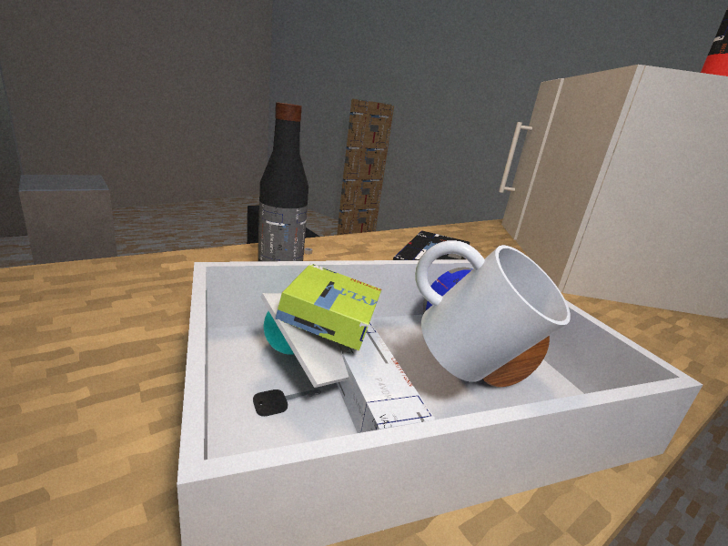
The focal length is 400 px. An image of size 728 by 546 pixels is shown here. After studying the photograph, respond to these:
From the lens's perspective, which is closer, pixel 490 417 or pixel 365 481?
pixel 365 481

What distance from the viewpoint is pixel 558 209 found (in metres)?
0.705

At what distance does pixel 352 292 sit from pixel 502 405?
17.6cm

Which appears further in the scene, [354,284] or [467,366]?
[354,284]

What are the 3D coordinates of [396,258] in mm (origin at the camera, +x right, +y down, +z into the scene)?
(48, -21, 594)

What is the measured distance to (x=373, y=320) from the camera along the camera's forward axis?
48.5cm

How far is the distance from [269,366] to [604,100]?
615mm

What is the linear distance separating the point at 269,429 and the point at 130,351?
0.169m

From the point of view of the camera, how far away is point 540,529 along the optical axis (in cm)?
26.6

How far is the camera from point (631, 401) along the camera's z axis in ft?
0.950

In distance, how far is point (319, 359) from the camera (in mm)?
329

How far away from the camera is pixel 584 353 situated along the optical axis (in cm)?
40.4

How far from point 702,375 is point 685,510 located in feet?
4.325

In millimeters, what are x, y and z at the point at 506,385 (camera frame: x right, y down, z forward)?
(140, 110, 390)

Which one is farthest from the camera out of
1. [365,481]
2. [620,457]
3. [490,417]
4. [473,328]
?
[620,457]

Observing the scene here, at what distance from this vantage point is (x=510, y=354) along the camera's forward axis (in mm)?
295

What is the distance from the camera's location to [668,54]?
217.3 cm
